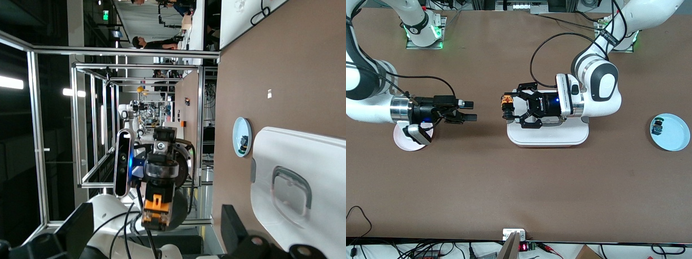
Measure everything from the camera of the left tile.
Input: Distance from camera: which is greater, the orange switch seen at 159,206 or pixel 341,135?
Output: pixel 341,135
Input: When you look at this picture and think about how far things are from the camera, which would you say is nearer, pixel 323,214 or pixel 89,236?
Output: pixel 89,236
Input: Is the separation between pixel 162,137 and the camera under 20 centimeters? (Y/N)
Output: N
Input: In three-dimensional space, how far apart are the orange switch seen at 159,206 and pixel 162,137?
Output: 9.4 centimeters
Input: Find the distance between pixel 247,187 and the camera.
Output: 96.1 centimeters
